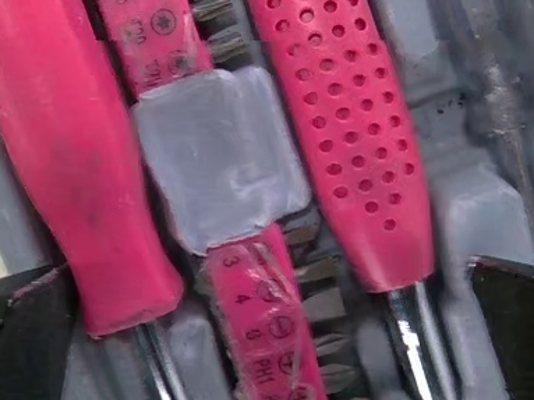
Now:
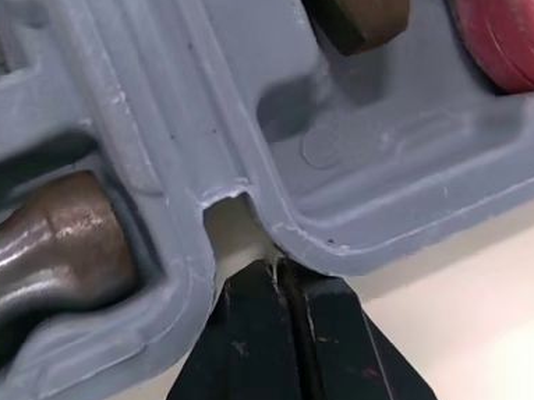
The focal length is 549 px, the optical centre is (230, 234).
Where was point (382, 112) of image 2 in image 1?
out of view
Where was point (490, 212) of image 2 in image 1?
out of view
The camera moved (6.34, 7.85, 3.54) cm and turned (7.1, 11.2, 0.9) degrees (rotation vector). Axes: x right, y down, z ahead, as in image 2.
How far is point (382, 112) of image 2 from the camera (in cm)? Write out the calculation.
In image 1: out of view, so can't triangulate
Depth: about 10.7 cm
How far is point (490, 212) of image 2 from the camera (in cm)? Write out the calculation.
In image 1: out of view, so can't triangulate
Depth: about 8.9 cm
